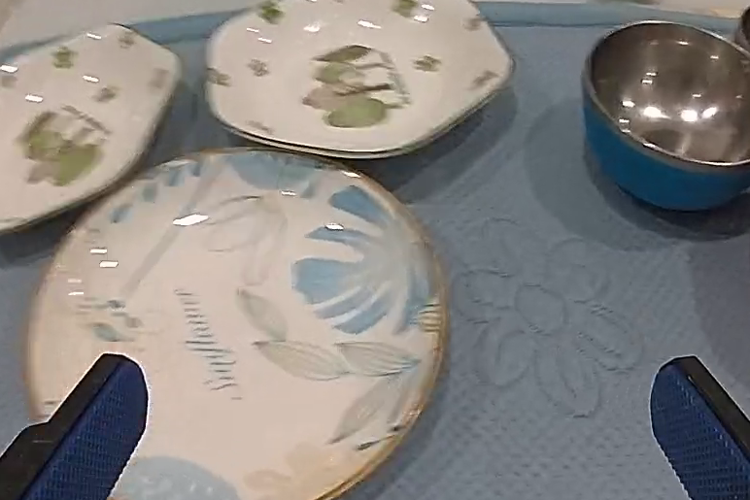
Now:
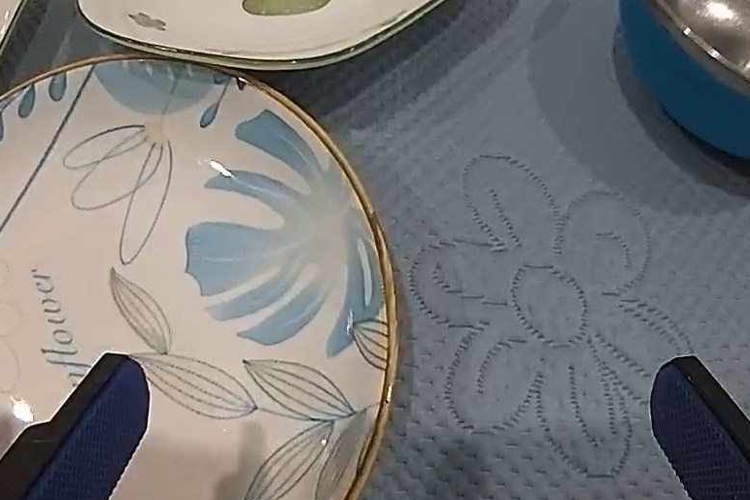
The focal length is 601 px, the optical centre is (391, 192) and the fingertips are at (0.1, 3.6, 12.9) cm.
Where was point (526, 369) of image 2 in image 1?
[526, 348]
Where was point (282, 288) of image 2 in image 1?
[363, 298]
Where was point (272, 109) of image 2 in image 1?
[355, 184]
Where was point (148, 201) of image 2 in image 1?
[265, 245]
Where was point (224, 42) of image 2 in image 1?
[315, 142]
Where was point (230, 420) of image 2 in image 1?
[328, 381]
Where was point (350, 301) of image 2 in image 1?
[412, 302]
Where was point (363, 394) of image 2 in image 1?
[423, 350]
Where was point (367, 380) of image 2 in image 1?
[426, 341]
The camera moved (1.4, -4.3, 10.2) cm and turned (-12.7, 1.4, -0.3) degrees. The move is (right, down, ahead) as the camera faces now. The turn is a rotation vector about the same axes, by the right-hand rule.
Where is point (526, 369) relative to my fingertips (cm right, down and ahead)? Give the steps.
In image 1: (526, 348)
Lens distortion: small
Without the rotation = (526, 348) rotated by (12.7, -1.4, 0.3) degrees = (506, 212)
Parallax in y = 212 - 369 = -157 px
Pixels from centre = 212 - 192 = 20 px
Depth = (focal length · move down - pixels from centre · move ahead) / parallax = (601 · (-4.3) - 20 · 10.2) / (-157) = (-2584.3 - 204) / (-157) = -2788.3 / (-157) = 17.8 cm
Right of the camera ≈ 4.2 cm
Down from the camera ≈ 5.5 cm
Offset = (right, down, depth) - fingertips = (4.2, 5.5, 17.8) - (0.1, 3.6, 12.9) = (4.1, 1.9, 4.9) cm
Would the fingertips close on that exact spot? no
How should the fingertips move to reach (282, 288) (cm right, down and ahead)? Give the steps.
In image 1: (363, 298)
Lens distortion: small
Without the rotation = (363, 298) rotated by (12.7, -1.4, 0.3) degrees = (349, 164)
Parallax in y = 164 - 288 = -124 px
Pixels from centre = 164 - 192 = -28 px
Depth = (focal length · move down - pixels from centre · move ahead) / parallax = (601 · (-4.3) - (-28) · 10.2) / (-124) = (-2584.3 - (-285.6)) / (-124) = -2298.7 / (-124) = 18.5 cm
Right of the camera = (x - centre x) · depth / focal length = (282 - 391) · 18.5 / 601 = -3.4 cm
Down from the camera = (y - centre y) · depth / focal length = (288 - 192) · 18.5 / 601 = 3.0 cm
Offset = (right, down, depth) - fingertips = (-3.4, 3.0, 18.5) - (0.1, 3.6, 12.9) = (-3.5, -0.6, 5.6) cm
Would the fingertips close on that exact spot? no
